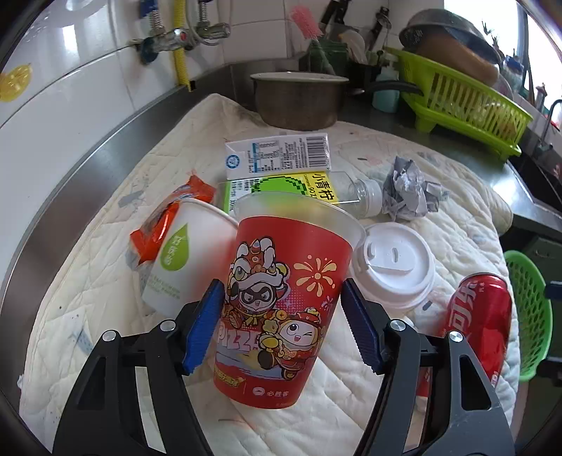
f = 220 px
How far does the spot at pixel x=355, y=287 sit from the spot at pixel x=129, y=135, in meters? Answer: 0.293
What depth does the camera see the spot at pixel x=210, y=385 at, in meters? Answer: 0.127
What distance is the spot at pixel x=252, y=374 from the camera at, in meters? Answer: 0.088
What's the 3D distance the spot at pixel x=293, y=182 to the spot at pixel x=210, y=385, in meters? Answer: 0.190
what is distance of the spot at pixel x=129, y=135 to the camera
In meters, please. Answer: 0.205
How much distance separates the camera from the spot at pixel x=298, y=257, in meters? Answer: 0.098
Please determine how far apart the spot at pixel x=298, y=257 and the spot at pixel x=358, y=181 are. In meters, please. Answer: 0.143
Is the spot at pixel x=358, y=181 at less than 0.1 metres from the camera? Write 1 for yes and 0 for no. Answer: 0
